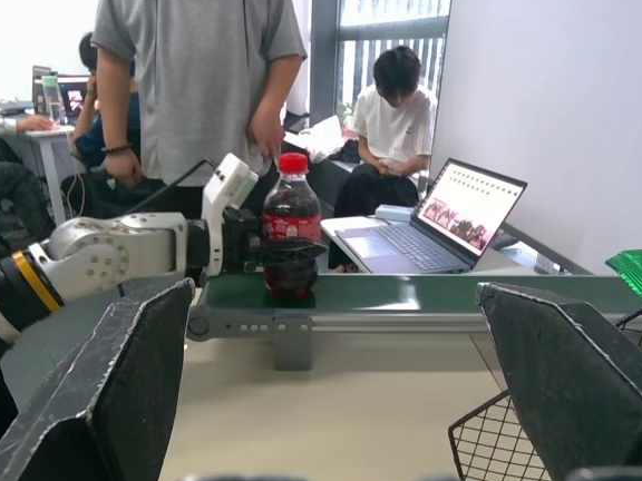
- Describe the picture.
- A white robot arm holds a red-capped bottle of dark drink over a green conveyor belt, with an open laptop and several people in the room behind.
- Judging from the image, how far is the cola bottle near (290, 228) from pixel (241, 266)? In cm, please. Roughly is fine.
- Roughly 7 cm.
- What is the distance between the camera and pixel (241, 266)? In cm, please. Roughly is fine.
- It's roughly 47 cm from the lens.
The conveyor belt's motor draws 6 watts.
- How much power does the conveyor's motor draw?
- The conveyor's motor draws 6 watts.
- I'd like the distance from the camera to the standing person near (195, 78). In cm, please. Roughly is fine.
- Around 97 cm.
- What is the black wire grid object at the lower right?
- A wire mesh basket
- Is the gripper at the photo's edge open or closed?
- The gripper is open, with its two dark jaws wide apart.
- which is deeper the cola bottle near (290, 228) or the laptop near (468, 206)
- The laptop is farther.
